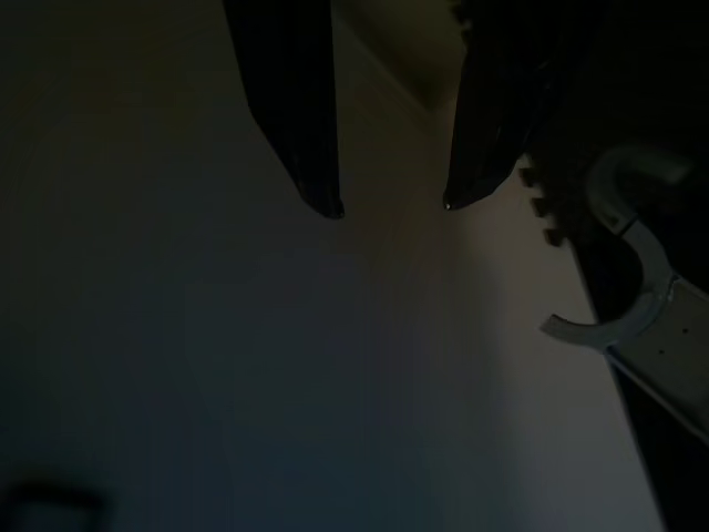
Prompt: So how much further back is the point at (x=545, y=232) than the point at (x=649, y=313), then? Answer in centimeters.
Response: Close to 52.1cm.

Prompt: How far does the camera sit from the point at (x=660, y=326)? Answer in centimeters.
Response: I'd estimate 19.4cm.

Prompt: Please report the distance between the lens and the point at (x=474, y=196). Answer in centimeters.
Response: I'd say 9.6cm.

